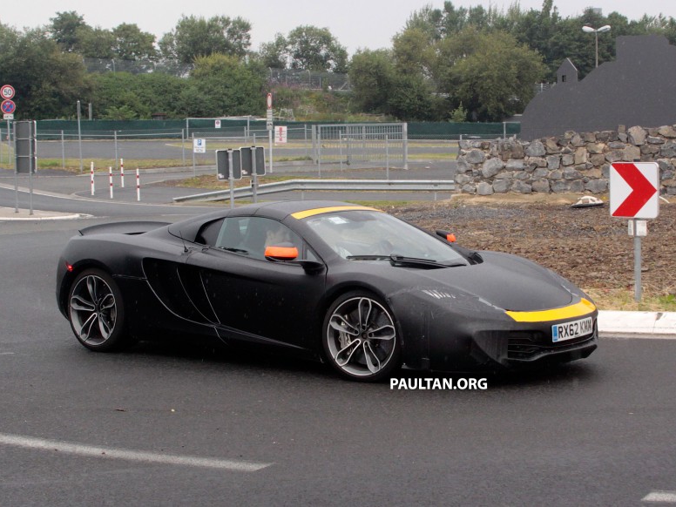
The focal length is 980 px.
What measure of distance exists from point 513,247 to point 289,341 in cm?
739

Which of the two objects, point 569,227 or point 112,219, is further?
point 112,219

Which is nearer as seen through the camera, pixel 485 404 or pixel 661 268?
pixel 485 404

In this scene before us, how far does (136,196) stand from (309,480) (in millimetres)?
30314

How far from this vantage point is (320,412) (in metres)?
6.19

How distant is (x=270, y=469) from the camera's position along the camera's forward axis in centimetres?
508

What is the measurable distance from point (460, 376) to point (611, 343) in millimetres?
1871

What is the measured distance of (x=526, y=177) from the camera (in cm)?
2361

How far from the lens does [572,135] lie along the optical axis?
76.2ft

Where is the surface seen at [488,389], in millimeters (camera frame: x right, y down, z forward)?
(1029, 934, 6699)

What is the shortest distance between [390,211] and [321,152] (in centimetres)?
2324

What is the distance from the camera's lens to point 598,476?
4.84 metres

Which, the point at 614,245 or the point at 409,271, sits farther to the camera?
the point at 614,245

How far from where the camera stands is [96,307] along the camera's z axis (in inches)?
325

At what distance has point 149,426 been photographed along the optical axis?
19.7 feet

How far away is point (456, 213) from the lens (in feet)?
65.5

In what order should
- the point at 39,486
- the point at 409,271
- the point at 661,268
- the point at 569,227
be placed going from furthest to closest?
the point at 569,227
the point at 661,268
the point at 409,271
the point at 39,486

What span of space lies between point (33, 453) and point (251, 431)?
4.06 ft

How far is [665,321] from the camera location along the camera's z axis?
884cm

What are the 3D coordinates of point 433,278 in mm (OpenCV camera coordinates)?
(661, 172, 6779)

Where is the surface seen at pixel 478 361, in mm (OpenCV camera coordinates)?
(932, 719, 6481)

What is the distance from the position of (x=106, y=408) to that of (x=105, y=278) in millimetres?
1922

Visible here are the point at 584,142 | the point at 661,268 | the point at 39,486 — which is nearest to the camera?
the point at 39,486
